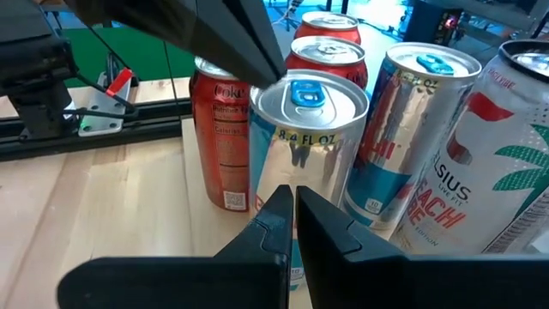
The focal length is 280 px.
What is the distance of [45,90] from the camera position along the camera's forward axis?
31.7 centimetres

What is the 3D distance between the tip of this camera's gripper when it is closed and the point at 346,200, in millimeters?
138

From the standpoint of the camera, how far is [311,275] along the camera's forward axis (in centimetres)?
8.2

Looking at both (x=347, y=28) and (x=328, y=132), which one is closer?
(x=328, y=132)

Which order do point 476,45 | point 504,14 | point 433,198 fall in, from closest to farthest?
point 433,198 → point 504,14 → point 476,45

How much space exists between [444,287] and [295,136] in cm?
7.7

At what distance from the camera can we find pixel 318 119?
0.361ft

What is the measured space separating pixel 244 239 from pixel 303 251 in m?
0.033

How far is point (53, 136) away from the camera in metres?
0.346

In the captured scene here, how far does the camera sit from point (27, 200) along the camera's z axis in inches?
11.63

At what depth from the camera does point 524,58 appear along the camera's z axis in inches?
4.41

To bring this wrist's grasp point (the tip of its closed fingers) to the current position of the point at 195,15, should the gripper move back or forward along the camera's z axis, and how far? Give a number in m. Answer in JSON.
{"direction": "back", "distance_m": 0.018}

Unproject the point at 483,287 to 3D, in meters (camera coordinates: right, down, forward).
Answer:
(0.027, 0.017, 0.035)

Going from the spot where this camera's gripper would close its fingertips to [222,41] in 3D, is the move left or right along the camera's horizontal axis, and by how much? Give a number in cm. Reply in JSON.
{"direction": "left", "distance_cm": 2.8}

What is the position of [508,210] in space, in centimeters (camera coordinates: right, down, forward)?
(10.0, 2.5, 11.6)

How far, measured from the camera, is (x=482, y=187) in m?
0.119

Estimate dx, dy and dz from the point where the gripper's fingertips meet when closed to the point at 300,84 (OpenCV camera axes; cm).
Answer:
(0.3, -5.0, 2.0)

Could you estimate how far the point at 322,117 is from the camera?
11.2 cm

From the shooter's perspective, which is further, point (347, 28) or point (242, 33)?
point (347, 28)

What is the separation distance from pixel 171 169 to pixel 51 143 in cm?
15.4

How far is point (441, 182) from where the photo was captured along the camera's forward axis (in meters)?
0.137

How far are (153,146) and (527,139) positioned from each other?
0.368 meters

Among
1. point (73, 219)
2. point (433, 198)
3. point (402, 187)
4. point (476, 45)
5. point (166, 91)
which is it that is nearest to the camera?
point (433, 198)

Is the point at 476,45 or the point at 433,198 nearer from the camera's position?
the point at 433,198

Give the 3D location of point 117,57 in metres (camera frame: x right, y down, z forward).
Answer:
(-0.263, -0.159, 0.469)

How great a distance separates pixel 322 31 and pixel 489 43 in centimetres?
319.2

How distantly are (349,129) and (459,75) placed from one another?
84 mm
